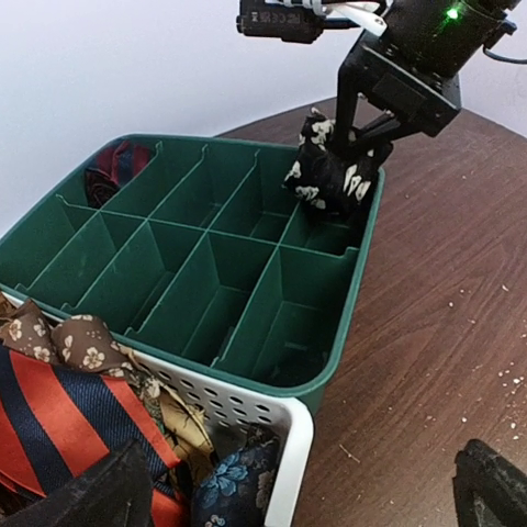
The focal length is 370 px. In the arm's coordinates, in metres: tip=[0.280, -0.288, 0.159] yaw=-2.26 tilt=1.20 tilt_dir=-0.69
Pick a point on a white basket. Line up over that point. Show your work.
White basket: pixel (232, 406)
Spot straight below the gripper: (303, 502)
Offset right in the picture ≈ -0.039 m
Offset up in the picture ≈ 0.056 m
Picture right, in the arm's axes = (cos(yaw), sin(yaw)) = (cos(-2.26), sin(-2.26)) = (-0.636, -0.772)
Picture up, in the arm's axes = (-sin(yaw), cos(yaw)) = (0.772, -0.636)
Move = offset right × picture right + offset up × picture up = -0.039 × (-0.636, -0.772) + 0.056 × (0.772, -0.636) = (0.068, -0.006) m
Target = tip + move = (0.280, -0.288) + (0.068, -0.006) = (0.348, -0.294) m
Distance to move = √(0.068² + (-0.006)²) = 0.068 m
Lined up before the move (within 0.02 m)? 0.068 ≥ 0.02, so no
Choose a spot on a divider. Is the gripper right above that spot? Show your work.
Divider: pixel (191, 324)
Spot straight below the gripper: (303, 502)
Offset right in the picture ≈ -0.090 m
Offset up in the picture ≈ 0.144 m
Picture right, in the arm's axes = (cos(yaw), sin(yaw)) = (cos(-2.26), sin(-2.26)) = (-0.636, -0.772)
Picture up, in the arm's axes = (-sin(yaw), cos(yaw)) = (0.772, -0.636)
Move = offset right × picture right + offset up × picture up = -0.090 × (-0.636, -0.772) + 0.144 × (0.772, -0.636) = (0.168, -0.022) m
Target = tip + move = (0.280, -0.288) + (0.168, -0.022) = (0.448, -0.310) m
Distance to move = √(0.168² + (-0.022)²) = 0.169 m
Lined up (within 0.02 m)? 0.169 ≥ 0.02, so no
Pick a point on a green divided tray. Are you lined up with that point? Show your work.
Green divided tray: pixel (208, 269)
Spot straight below the gripper: (303, 502)
Offset right in the picture ≈ -0.079 m
Offset up in the picture ≈ 0.182 m
Picture right, in the arm's axes = (cos(yaw), sin(yaw)) = (cos(-2.26), sin(-2.26)) = (-0.636, -0.772)
Picture up, in the arm's axes = (-sin(yaw), cos(yaw)) = (0.772, -0.636)
Move = offset right × picture right + offset up × picture up = -0.079 × (-0.636, -0.772) + 0.182 × (0.772, -0.636) = (0.191, -0.055) m
Target = tip + move = (0.280, -0.288) + (0.191, -0.055) = (0.471, -0.343) m
Distance to move = √(0.191² + (-0.055)²) = 0.199 m
Lined up (within 0.02 m)? 0.199 ≥ 0.02, so no
